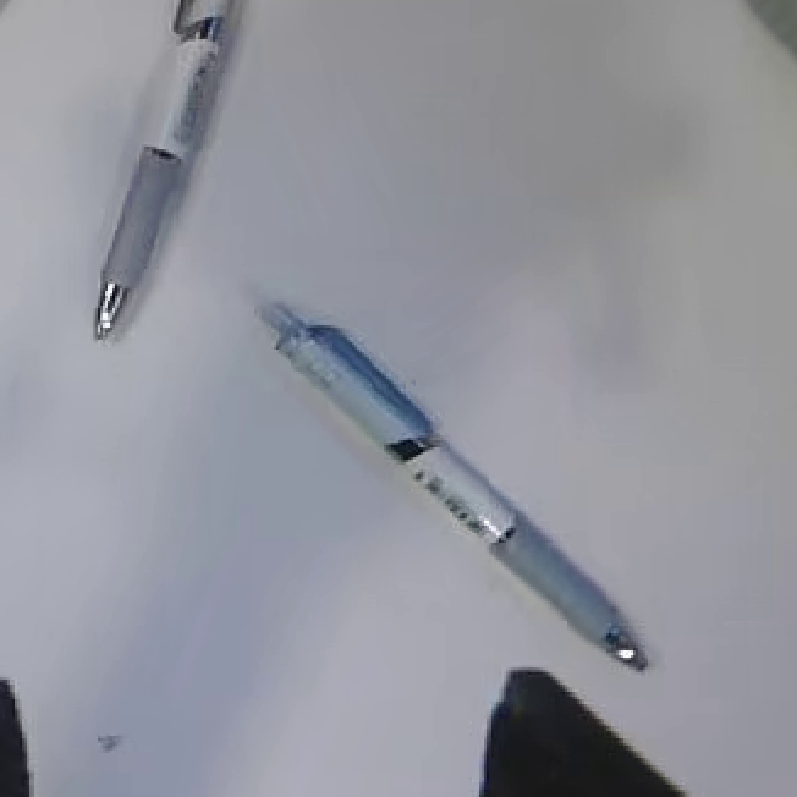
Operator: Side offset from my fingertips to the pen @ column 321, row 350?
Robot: right by 2.5 cm
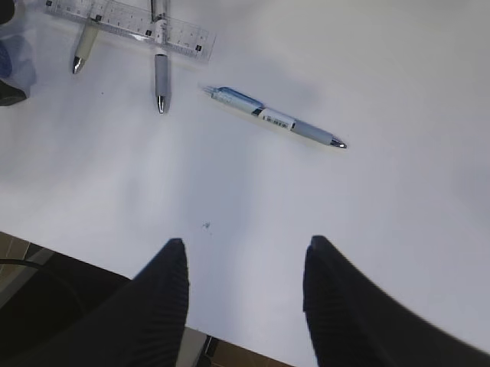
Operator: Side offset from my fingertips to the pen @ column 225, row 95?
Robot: left by 1.2 cm
